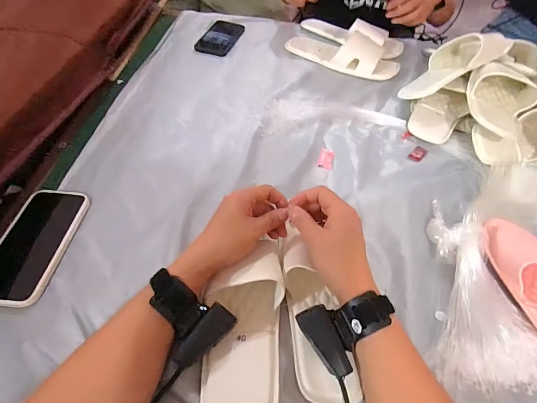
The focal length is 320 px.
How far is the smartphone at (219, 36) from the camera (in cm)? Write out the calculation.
Opposite edges: (194, 49), (244, 27)
True size across the line of sight ≈ 13.7 cm
Size in the image = √((244 − 194)² + (49 − 27)²) = 55 px
Depth = focal length × true size ÷ size in the image = 320 × 13.7 ÷ 55 = 79.7 cm
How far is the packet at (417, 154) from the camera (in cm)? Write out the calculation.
Opposite edges: (422, 147), (412, 160)
True size across the line of sight ≈ 3.1 cm
Size in the image = √((422 − 412)² + (160 − 147)²) = 16 px
Depth = focal length × true size ÷ size in the image = 320 × 3.1 ÷ 16 = 62.0 cm
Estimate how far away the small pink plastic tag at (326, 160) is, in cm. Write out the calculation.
Opposite edges: (329, 149), (323, 169)
True size across the line of sight ≈ 3.5 cm
Size in the image = √((329 − 323)² + (169 − 149)²) = 21 px
Depth = focal length × true size ÷ size in the image = 320 × 3.5 ÷ 21 = 53.3 cm
